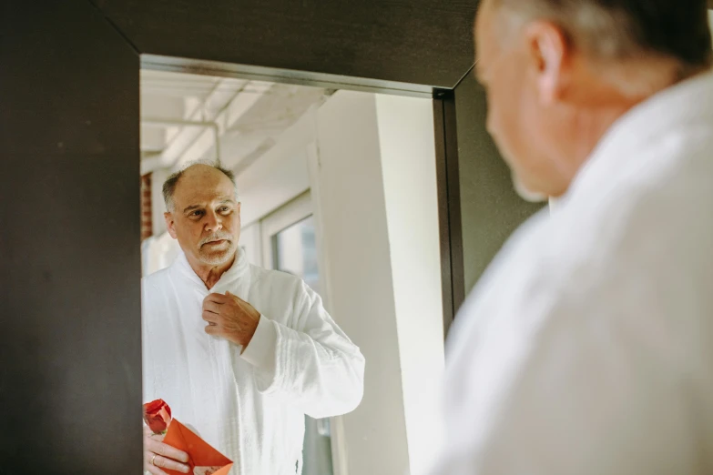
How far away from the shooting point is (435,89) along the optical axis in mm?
960

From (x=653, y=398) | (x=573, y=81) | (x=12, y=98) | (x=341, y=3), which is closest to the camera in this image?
(x=653, y=398)

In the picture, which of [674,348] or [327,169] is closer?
[674,348]

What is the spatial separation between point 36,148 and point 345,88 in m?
0.37

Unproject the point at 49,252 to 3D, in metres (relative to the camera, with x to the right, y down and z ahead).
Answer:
(-0.30, 0.01, 0.71)

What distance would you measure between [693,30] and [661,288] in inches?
7.6

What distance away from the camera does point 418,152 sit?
96cm

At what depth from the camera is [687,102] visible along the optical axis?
34cm

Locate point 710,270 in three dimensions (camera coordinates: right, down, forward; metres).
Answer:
(0.15, 0.01, 0.30)

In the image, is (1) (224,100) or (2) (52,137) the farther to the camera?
(1) (224,100)

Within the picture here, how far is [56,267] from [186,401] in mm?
206

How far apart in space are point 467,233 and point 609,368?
0.67 metres

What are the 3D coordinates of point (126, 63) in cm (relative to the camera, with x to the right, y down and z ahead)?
(-25, -19, 77)

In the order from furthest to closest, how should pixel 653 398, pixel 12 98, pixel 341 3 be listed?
pixel 341 3, pixel 12 98, pixel 653 398

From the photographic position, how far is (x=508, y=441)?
0.29 meters

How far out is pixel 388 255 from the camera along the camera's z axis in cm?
93

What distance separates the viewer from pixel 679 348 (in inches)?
11.3

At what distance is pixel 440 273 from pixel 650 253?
2.16 feet

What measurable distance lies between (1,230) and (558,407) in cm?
59

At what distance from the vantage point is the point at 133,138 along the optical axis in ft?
2.52

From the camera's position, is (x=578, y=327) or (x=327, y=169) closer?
(x=578, y=327)

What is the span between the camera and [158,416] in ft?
2.52

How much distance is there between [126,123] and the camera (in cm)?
77
